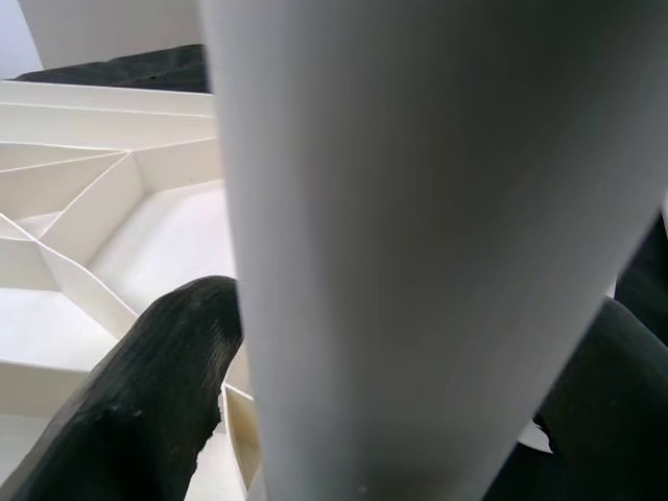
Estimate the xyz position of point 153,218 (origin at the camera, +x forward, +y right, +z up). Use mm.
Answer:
(267, -113, 16)

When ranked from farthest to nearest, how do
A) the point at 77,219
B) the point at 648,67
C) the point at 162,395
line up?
the point at 77,219, the point at 162,395, the point at 648,67

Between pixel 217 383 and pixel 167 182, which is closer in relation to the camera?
pixel 217 383

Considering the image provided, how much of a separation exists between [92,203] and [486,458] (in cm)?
25.1

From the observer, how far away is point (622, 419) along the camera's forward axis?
0.206 feet

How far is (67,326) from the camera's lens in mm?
198

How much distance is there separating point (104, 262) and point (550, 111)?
0.246 m

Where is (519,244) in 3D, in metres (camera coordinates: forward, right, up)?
(0.047, 0.021, 0.000)

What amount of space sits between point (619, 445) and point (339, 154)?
0.196ft

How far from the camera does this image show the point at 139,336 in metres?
0.066

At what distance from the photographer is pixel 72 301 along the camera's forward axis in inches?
8.21

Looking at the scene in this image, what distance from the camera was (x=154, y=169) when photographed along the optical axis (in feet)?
0.941

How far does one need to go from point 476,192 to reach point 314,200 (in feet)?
0.055

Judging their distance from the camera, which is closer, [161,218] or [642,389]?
[642,389]

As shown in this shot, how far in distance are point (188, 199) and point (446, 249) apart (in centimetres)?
26.1

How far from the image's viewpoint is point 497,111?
0.040 m

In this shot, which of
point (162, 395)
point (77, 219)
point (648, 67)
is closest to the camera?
point (648, 67)

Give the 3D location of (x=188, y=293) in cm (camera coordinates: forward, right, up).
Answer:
(7.6, -2.6, -0.9)

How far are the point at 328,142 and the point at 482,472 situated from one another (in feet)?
0.198

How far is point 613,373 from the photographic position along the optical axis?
0.065m

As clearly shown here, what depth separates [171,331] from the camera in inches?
2.65

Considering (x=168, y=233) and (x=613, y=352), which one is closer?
(x=613, y=352)

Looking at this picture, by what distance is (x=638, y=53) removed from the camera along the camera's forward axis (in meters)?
0.039
